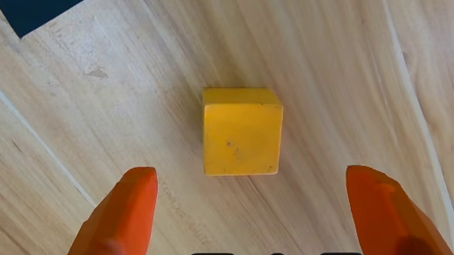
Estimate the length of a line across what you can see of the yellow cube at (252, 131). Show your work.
Actual size ≈ 3.9 cm
Edge pixels: (204, 131), (280, 131)
Size in the image = 280 - 204 = 76 px
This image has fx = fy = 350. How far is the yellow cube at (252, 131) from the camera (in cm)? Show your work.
Distance = focal length × actual size / size in the image = 350 × 3.9 / 76 = 18.0 cm
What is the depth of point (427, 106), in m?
0.23
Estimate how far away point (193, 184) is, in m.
0.23
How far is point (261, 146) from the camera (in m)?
0.18
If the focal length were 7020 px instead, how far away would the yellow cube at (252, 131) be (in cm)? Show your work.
Distance = focal length × actual size / size in the image = 7020 × 3.9 / 76 = 360.2 cm
